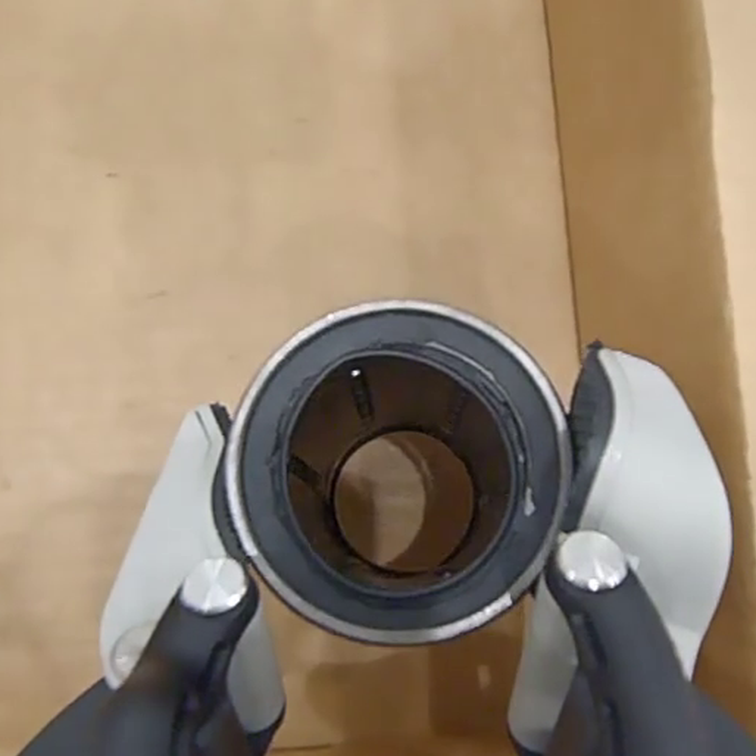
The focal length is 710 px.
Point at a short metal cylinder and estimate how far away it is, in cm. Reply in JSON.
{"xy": [396, 459], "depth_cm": 18.1}
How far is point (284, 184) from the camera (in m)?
0.186
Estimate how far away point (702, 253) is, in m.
0.130
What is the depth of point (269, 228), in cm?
18.5
